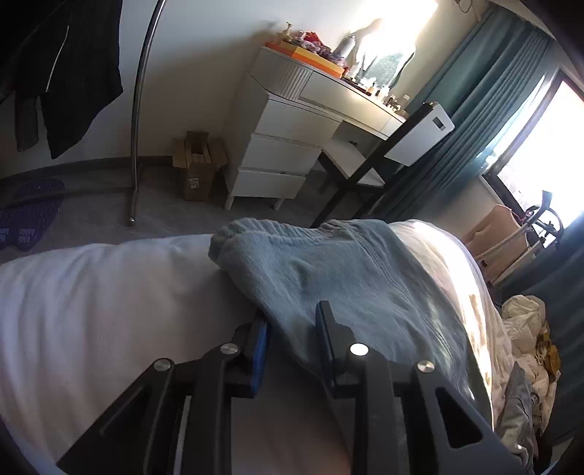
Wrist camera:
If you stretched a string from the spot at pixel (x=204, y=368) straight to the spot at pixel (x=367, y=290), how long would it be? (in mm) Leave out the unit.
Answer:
143
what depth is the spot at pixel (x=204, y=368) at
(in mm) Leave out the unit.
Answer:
67
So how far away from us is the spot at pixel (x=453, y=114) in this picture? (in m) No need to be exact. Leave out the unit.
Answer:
1.00
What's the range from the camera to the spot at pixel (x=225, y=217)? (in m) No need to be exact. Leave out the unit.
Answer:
0.98
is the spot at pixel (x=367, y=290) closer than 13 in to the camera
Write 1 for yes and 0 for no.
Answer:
1
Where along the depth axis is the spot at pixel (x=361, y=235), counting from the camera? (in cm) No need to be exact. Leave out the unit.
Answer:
23
